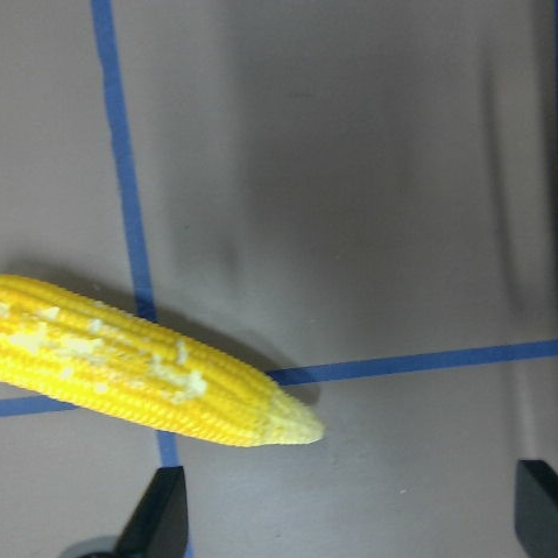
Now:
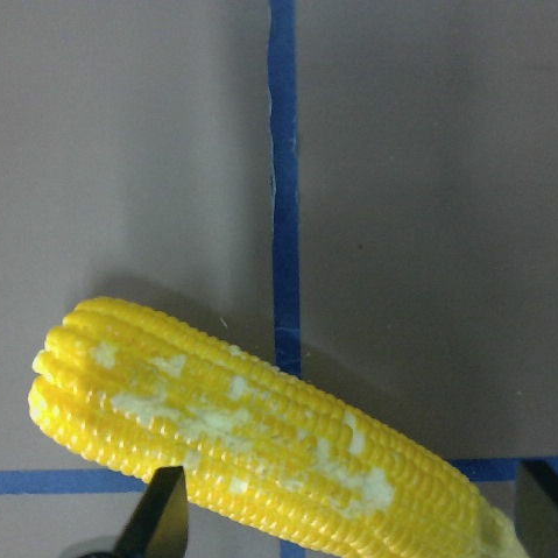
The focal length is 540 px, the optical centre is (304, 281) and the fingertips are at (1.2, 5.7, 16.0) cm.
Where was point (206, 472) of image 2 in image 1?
[77, 381]
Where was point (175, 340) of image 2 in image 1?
[52, 298]
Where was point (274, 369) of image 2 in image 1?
[128, 315]
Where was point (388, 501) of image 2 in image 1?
[202, 391]
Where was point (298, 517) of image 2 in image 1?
[143, 406]
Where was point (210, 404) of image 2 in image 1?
[76, 337]
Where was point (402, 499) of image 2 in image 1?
[212, 389]
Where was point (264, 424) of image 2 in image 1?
[114, 347]
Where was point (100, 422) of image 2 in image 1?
[3, 354]
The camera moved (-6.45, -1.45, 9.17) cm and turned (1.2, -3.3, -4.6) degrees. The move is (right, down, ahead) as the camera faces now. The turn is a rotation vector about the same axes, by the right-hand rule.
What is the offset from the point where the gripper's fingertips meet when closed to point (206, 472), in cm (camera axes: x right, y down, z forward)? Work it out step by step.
Same point in image 1: (77, 381)
Lens distortion: small
Without the rotation = (77, 381) rotated by (-1.2, 3.3, 4.6) degrees = (104, 373)
Disparity in x = 104 - 206 = -102 px
Pixels from centre = 104 - 304 = -200 px
Depth = (focal length * move right - pixels from centre * move ahead) / disparity = (540 * (-6.45) - (-200) * 9.17) / (-102) = (-3483 - (-1834)) / (-102) = -1649 / (-102) = 16.2 cm
Right of the camera = (x - centre x) * depth / focal length = (206 - 304) * 16.2 / 540 = -2.9 cm
Down from the camera = (y - centre y) * depth / focal length = (472 - 281) * 16.2 / 540 = 5.7 cm
Offset = (right, down, depth) - fingertips = (-2.9, 5.7, 16.2) - (1.2, 5.7, 16.0) = (-4.1, 0.0, 0.2) cm
Between the fingers? maybe
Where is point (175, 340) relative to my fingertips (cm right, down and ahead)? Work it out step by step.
Same point in image 1: (52, 298)
Lens distortion: small
Without the rotation = (52, 298) rotated by (-1.2, 3.3, 4.6) degrees = (88, 290)
Disparity in x = 88 - 175 = -87 px
Pixels from centre = 88 - 304 = -216 px
Depth = (focal length * move right - pixels from centre * move ahead) / disparity = (540 * (-6.45) - (-216) * 9.17) / (-87) = (-3483 - (-1980.72)) / (-87) = -1502.28 / (-87) = 17.3 cm
Right of the camera = (x - centre x) * depth / focal length = (175 - 304) * 17.3 / 540 = -4.1 cm
Down from the camera = (y - centre y) * depth / focal length = (340 - 281) * 17.3 / 540 = 1.9 cm
Offset = (right, down, depth) - fingertips = (-4.1, 1.9, 17.3) - (1.2, 5.7, 16.0) = (-5.3, -3.8, 1.3) cm
Between the fingers? no
